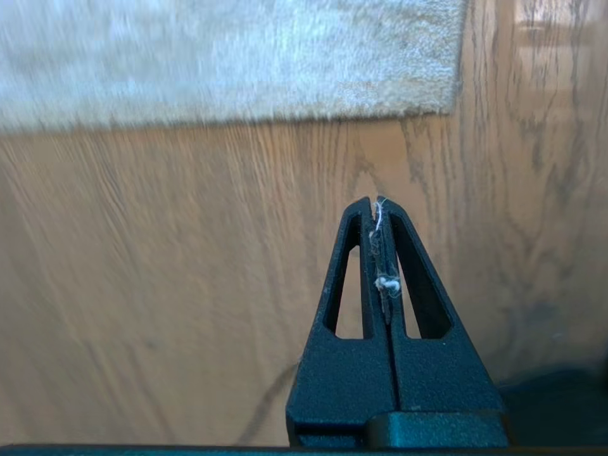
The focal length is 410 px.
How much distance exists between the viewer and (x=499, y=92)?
0.381 metres

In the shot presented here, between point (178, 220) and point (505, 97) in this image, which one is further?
point (178, 220)

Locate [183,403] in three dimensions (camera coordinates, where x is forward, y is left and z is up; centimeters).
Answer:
(59.2, 16.9, -24.9)

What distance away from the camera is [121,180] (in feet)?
1.535

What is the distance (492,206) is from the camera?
0.425 meters

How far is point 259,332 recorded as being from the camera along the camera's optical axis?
0.527m

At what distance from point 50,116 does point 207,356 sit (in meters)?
0.333

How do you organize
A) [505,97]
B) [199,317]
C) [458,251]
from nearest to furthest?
[505,97]
[458,251]
[199,317]

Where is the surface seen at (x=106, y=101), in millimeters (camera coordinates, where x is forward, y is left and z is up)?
(427, 196, 126)

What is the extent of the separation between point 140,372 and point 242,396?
0.468 ft

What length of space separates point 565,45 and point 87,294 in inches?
23.50

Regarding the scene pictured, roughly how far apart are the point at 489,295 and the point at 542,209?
0.116m

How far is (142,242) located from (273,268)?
0.155 m

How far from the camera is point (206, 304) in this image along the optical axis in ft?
1.703

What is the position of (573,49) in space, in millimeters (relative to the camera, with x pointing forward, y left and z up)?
(358, -248, 165)

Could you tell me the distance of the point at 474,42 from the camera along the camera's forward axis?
36.8 centimetres

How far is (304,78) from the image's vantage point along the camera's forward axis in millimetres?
382

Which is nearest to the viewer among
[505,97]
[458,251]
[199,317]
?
[505,97]

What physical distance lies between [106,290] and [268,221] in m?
0.234

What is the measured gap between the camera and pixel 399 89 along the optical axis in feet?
1.222

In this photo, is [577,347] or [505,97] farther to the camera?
[577,347]

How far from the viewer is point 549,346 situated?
483 mm
